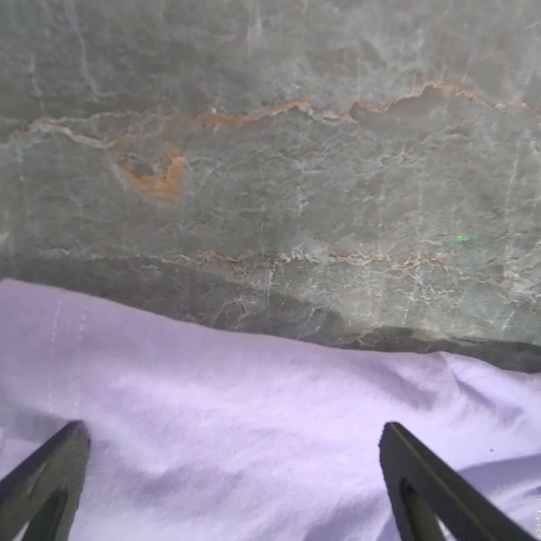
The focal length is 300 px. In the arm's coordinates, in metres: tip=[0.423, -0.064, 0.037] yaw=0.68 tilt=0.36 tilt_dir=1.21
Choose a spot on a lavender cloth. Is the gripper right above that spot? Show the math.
Lavender cloth: at (263, 440)
Going straight down, the gripper lands at: (208, 385)
Error right in the image: about 0.021 m
Error up in the image: about -0.026 m
Image right, in the arm's axes = (cos(yaw), sin(yaw)) = (cos(0.68), sin(0.68)) = (0.778, 0.629)
Image up, in the arm's axes = (-sin(yaw), cos(yaw)) = (-0.629, 0.778)
Move = error right * image right + error up * image up = 0.021 * (0.778, 0.629) + (-0.026) * (-0.629, 0.778) = (0.033, -0.007) m
New position = tip + move = (0.423, -0.064) + (0.033, -0.007) = (0.456, -0.071) m
Distance to move = sqrt(0.033^2 + (-0.007)^2) = 0.034 m
Lined up (within 0.02 m)? 0.034 >= 0.02, so no
